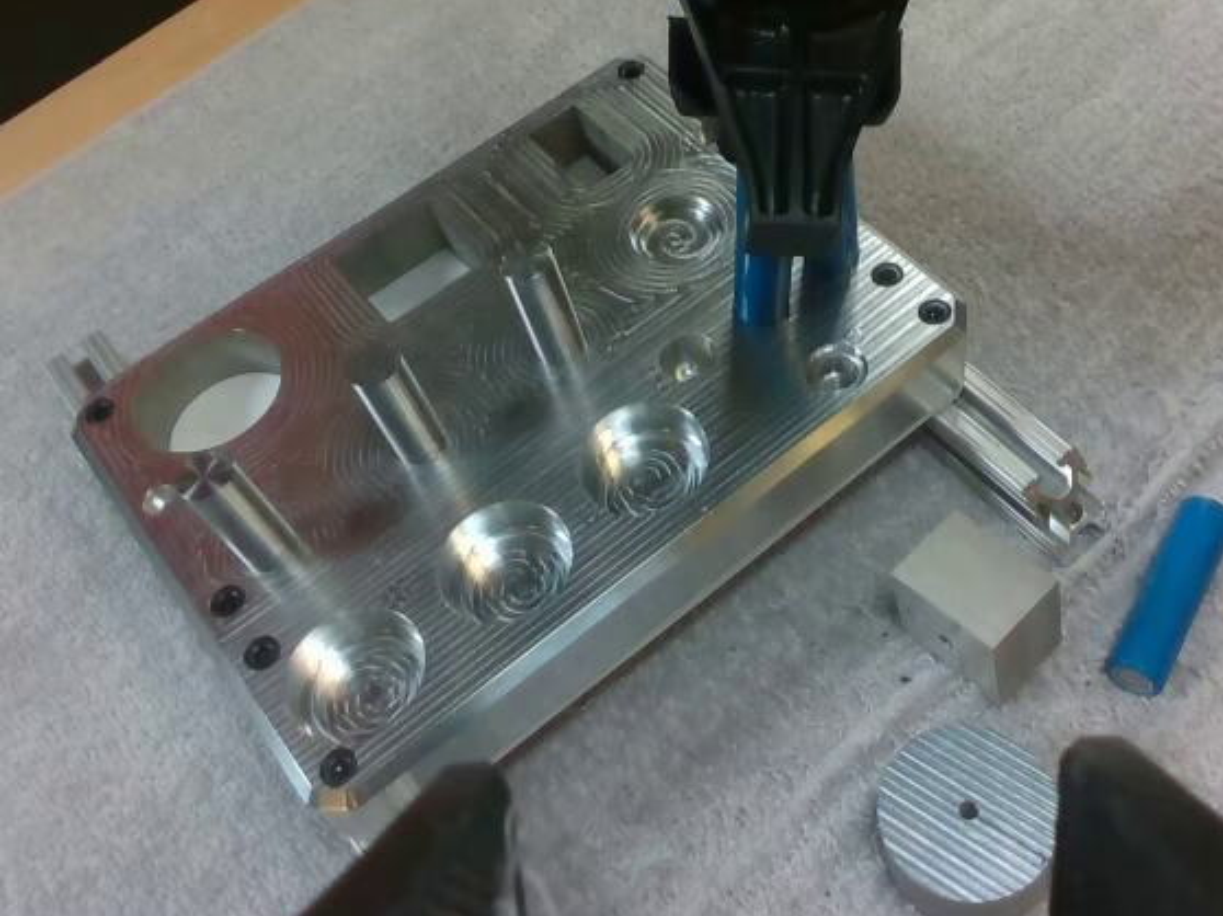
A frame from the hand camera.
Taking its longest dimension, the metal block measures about 2.1 inches.
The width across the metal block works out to 1.3 inches.
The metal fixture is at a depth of 16.2 inches.
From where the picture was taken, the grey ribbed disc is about 14.3 inches away.
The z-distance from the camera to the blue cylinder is 16.4 inches.
